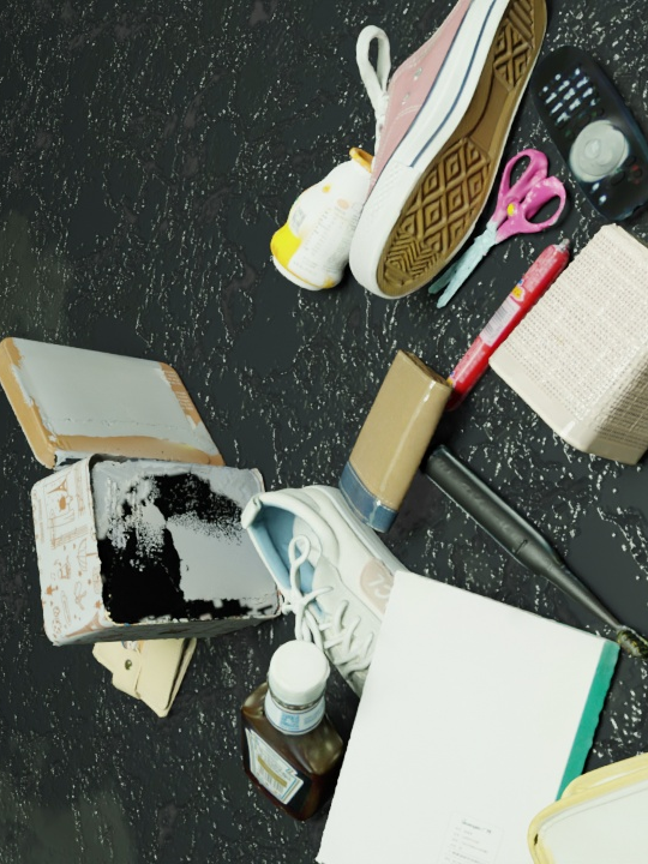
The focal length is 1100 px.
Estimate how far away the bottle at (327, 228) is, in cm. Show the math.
Edge pixels: (355, 147), (313, 291)
True size ~ 11.5 cm
Apparent size = sqrt((355 - 313)**2 + (291 - 147)**2) = 150 px
Distance from the camera = focal length * true size / apparent size = 1100 * 11.5 / 150 = 84.3 cm
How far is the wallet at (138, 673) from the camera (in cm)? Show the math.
Edge pixels: (92, 650), (195, 650)
True size ~ 9.2 cm
Apparent size = 195 - 92 = 103 px
Distance from the camera = focal length * true size / apparent size = 1100 * 9.2 / 103 = 98.3 cm
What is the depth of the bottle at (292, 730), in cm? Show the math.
Edge pixels: (277, 648), (308, 819)
True size ~ 11.9 cm
Apparent size = sqrt((308 - 277)**2 + (819 - 648)**2) = 174 px
Distance from the camera = focal length * true size / apparent size = 1100 * 11.9 / 174 = 75.2 cm
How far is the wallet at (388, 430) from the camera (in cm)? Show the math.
Edge pixels: (427, 366), (360, 514)
True size ~ 11.7 cm
Apparent size = sqrt((427 - 360)**2 + (514 - 366)**2) = 162 px
Distance from the camera = focal length * true size / apparent size = 1100 * 11.7 / 162 = 79.4 cm
